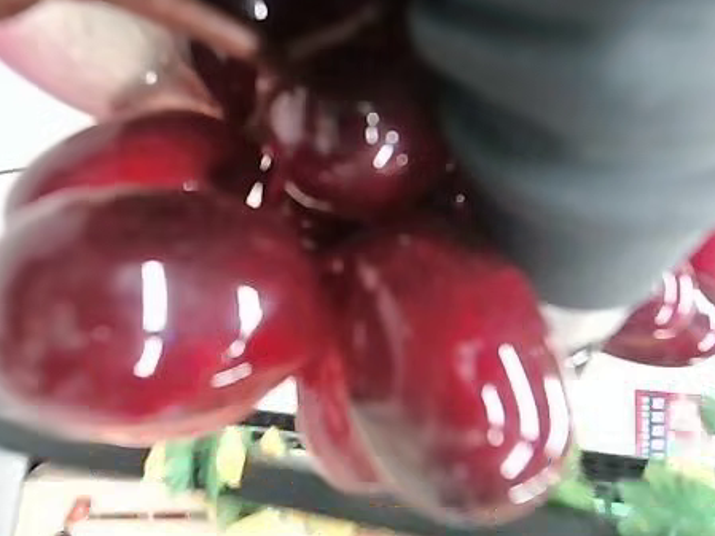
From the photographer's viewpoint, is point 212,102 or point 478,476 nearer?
point 478,476

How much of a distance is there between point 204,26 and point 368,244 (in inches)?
1.39

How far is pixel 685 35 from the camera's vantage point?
4.5 cm

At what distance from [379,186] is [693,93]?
3.5 cm

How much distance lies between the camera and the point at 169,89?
0.084 m

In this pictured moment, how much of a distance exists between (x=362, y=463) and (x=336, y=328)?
0.024 m

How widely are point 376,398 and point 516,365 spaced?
1.9 centimetres

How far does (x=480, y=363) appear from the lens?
0.061m

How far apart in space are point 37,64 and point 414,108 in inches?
2.45

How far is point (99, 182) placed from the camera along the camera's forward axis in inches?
2.83

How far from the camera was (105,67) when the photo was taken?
0.082 m

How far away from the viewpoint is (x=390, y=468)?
69mm

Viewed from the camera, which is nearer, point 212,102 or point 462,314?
point 462,314

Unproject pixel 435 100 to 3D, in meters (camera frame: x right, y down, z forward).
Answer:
(0.010, -0.021, 0.066)

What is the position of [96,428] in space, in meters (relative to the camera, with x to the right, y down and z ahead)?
(-0.032, 0.020, 0.059)

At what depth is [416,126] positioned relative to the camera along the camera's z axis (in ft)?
0.218

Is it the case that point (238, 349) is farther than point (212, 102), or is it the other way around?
point (212, 102)

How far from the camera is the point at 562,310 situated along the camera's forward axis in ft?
0.247

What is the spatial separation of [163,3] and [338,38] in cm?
2.3

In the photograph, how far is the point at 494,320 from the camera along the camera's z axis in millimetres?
63

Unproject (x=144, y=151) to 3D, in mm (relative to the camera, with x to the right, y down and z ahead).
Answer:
(-31, -17, 74)
